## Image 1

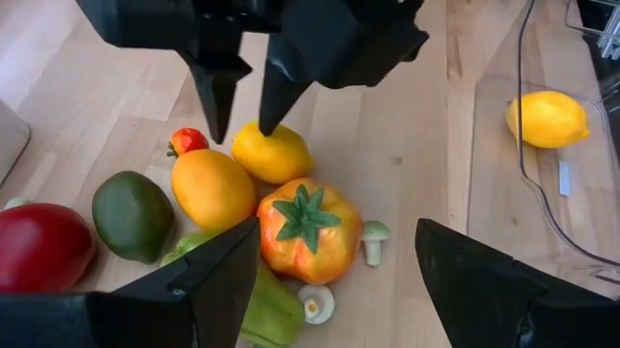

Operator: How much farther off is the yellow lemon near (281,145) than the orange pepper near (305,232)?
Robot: 4.3 centimeters
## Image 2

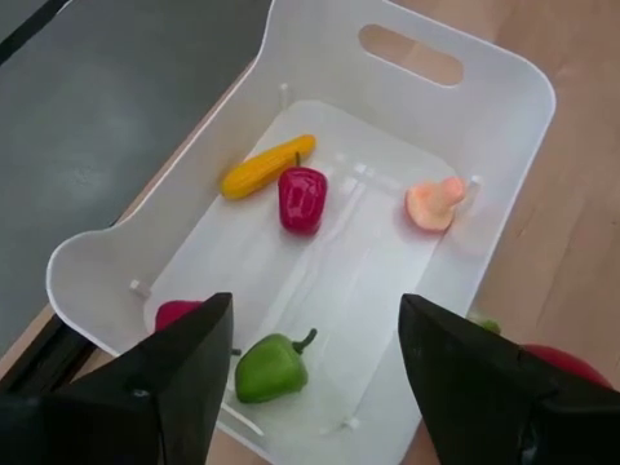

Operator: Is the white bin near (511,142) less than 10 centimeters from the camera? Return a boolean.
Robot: false
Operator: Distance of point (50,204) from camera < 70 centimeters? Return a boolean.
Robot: false
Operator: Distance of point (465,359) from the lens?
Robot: 7.6 centimeters
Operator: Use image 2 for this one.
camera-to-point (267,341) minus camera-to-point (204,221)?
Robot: -4.6 centimeters
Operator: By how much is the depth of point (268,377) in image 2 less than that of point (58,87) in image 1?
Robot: 13.1 centimeters
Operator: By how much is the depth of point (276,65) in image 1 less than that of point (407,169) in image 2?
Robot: 3.5 centimeters
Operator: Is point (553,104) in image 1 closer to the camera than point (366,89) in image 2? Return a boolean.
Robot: false
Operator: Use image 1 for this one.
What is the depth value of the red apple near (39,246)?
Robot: 20.7 centimeters
